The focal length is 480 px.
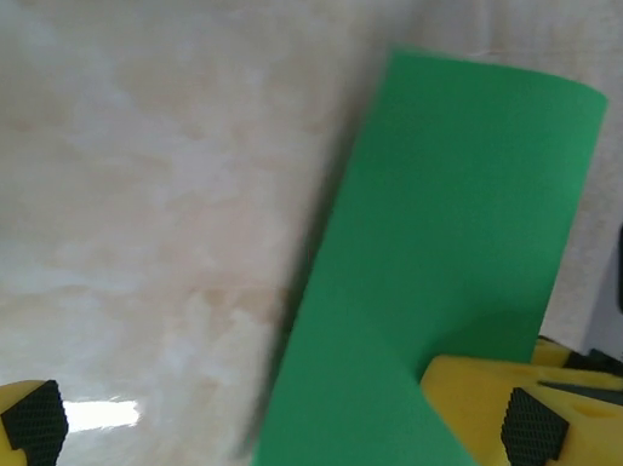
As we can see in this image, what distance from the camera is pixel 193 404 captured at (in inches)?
7.02

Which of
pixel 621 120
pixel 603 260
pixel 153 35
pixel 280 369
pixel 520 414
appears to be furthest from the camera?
pixel 603 260

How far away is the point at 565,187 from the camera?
0.176 m

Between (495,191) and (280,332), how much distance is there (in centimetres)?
10.3

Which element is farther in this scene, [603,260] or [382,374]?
[603,260]

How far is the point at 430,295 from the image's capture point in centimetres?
17.8

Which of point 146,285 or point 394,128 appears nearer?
point 146,285

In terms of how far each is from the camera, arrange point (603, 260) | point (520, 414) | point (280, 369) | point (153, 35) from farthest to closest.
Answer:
point (603, 260) > point (280, 369) > point (153, 35) > point (520, 414)

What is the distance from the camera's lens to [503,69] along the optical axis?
0.590ft

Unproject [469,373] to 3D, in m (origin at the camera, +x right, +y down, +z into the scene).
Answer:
(0.053, 0.047, 0.163)

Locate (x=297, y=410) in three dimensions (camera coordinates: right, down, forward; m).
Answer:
(-0.006, 0.072, 0.192)

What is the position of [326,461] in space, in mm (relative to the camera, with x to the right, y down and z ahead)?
(6, 90, 187)

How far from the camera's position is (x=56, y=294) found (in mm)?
131

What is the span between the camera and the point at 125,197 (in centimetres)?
14.0

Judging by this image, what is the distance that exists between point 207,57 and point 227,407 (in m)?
0.134

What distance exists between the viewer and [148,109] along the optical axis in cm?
13.9

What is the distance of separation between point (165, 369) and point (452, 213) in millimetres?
118

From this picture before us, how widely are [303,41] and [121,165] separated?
0.084 m

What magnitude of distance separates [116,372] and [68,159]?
2.78 inches

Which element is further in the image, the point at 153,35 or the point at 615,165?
the point at 615,165

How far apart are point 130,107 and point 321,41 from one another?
0.083m

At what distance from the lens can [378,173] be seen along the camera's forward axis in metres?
0.189

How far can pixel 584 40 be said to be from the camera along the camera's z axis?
0.391 meters
